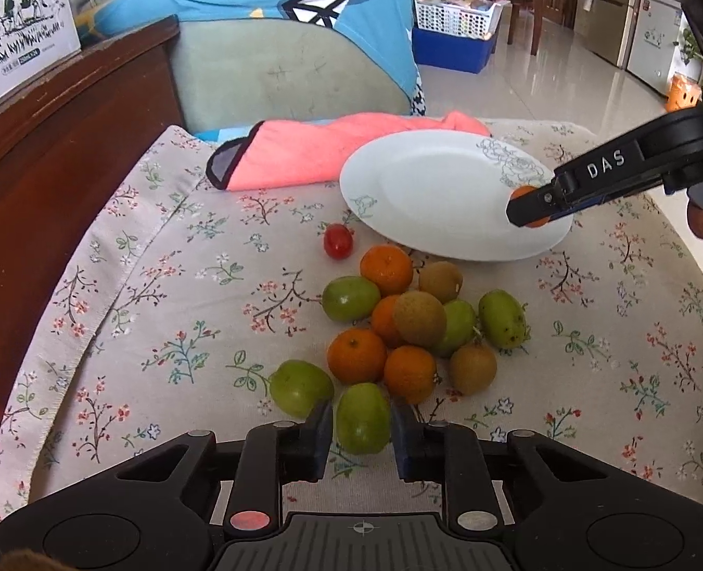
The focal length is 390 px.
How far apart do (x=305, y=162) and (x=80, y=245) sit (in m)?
0.215

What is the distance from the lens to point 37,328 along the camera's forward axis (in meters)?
0.214

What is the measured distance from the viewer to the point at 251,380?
0.709ft

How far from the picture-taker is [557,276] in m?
0.255

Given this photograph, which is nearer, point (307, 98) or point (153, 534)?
point (153, 534)

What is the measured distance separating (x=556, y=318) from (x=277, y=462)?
215 millimetres

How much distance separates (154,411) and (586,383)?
10.32 inches

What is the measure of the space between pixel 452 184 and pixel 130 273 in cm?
29.1

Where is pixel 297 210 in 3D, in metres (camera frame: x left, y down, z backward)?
(0.046, -0.064, -0.325)

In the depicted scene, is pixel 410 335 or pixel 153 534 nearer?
pixel 153 534

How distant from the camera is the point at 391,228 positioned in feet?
0.911

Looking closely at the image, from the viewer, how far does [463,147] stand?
1.218 ft

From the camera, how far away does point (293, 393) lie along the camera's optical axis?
0.606ft

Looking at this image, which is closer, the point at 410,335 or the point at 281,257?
the point at 410,335

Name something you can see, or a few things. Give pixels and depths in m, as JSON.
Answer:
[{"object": "green fruit", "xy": [363, 418], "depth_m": 0.141}]

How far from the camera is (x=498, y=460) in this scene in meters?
0.086

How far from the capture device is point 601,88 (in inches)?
64.82

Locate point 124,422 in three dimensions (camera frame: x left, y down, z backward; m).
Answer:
(0.141, 0.081, -0.199)
